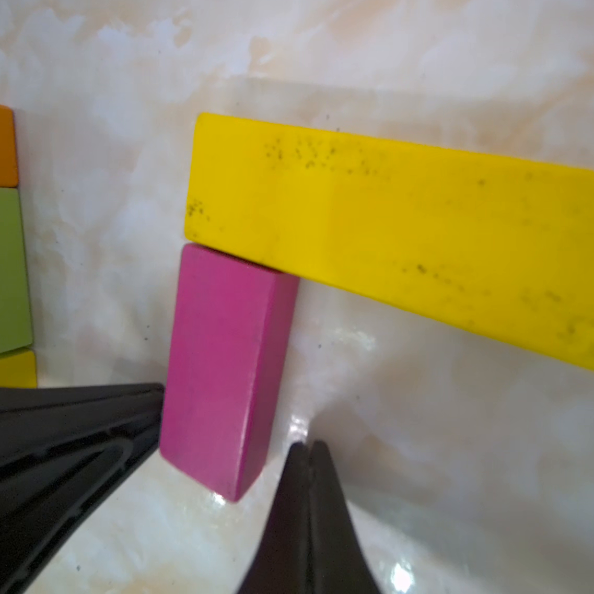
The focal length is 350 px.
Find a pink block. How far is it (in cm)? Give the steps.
Pixel: (233, 297)
Opposite edges: (202, 483), (241, 259)
Size in the image = √((241 - 202)² + (483 - 259)²) = 227 px
Physical size ≈ 5.9 cm
Distance from the camera = focal length × physical size / size in the image = 350 × 5.9 / 227 = 9.1 cm
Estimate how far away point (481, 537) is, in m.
0.083
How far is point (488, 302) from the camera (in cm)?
6.4
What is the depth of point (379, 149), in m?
0.070
